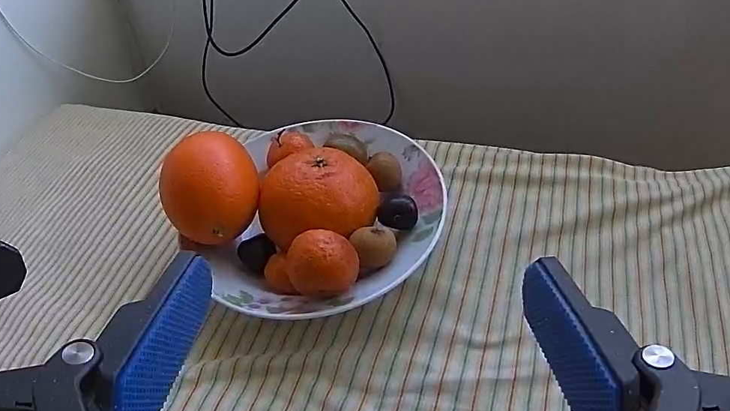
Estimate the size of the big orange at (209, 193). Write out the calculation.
Actual size ≈ 7.1 cm
Edge pixels: (209, 130), (209, 247)
Size in pixels = 247 - 130 = 117 px
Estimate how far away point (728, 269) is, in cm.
22.0
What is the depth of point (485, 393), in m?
0.203
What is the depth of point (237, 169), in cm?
26.6
